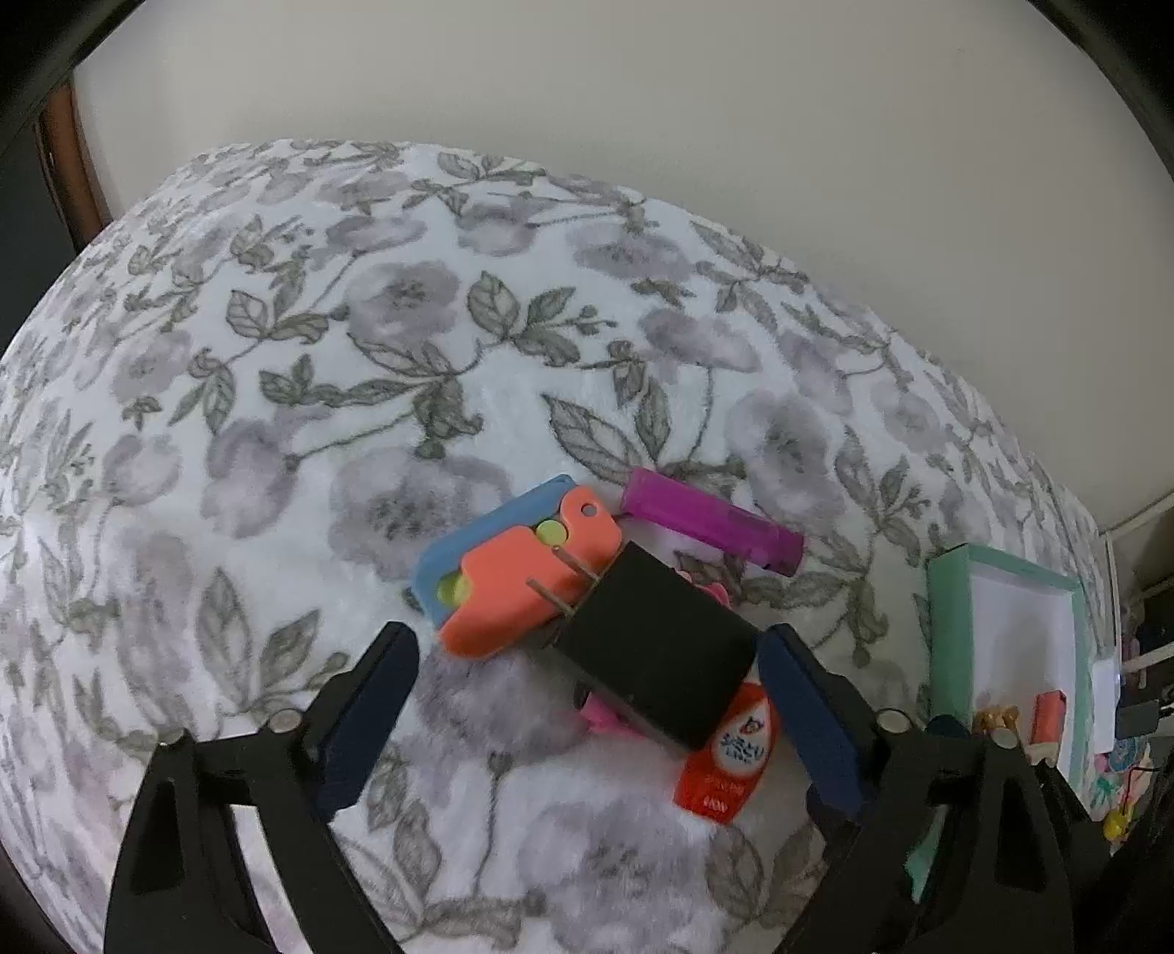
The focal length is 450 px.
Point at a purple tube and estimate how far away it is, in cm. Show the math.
Position in the image: (654, 498)
Opposite edges: (705, 542), (722, 500)
Apparent span = √((722 − 705)² + (542 − 500)²) = 45 px
Actual span ≈ 1.8 cm
Distance = focal length × actual span ÷ apparent span = 450 × 1.8 ÷ 45 = 18.0 cm
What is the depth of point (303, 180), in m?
0.24
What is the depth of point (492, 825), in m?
0.12
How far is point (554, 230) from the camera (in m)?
0.24
